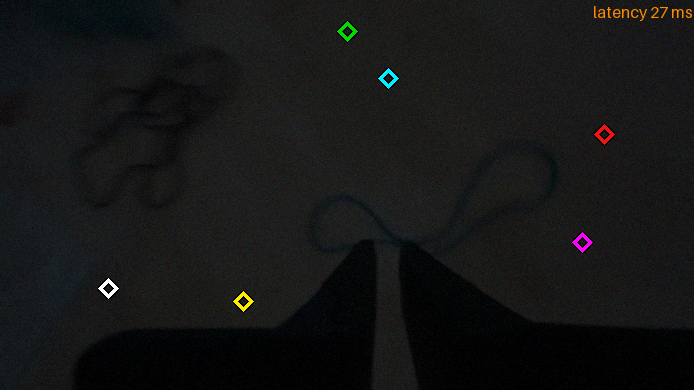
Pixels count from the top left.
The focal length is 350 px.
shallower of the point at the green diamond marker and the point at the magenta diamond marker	the point at the magenta diamond marker
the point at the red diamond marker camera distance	17.1 centimeters
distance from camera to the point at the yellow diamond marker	23.2 centimeters
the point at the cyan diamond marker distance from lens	21.8 centimeters
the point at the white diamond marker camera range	28.0 centimeters
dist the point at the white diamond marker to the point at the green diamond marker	27.1 centimeters
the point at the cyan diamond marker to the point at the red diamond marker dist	12.0 centimeters
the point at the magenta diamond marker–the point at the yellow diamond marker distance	20.0 centimeters
